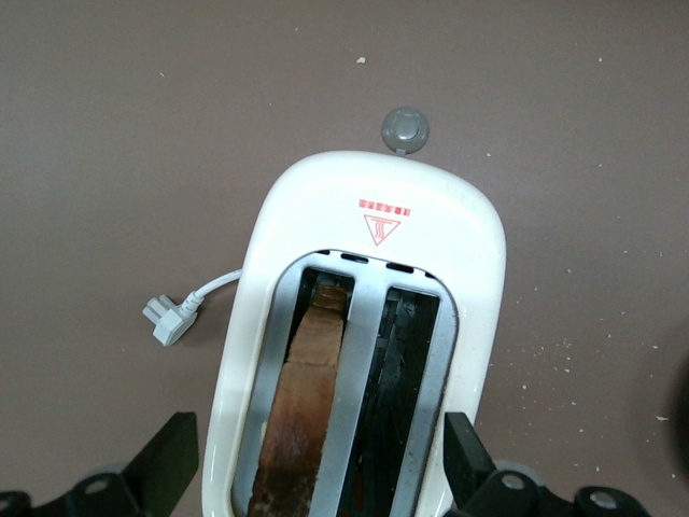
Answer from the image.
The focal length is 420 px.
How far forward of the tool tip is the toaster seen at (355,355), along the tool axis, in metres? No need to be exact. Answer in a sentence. Ignoring sideways offset, the toaster seen at (355,355) is ahead of the fingertips along the gripper's axis by 0.04 metres.
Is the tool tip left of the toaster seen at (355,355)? yes
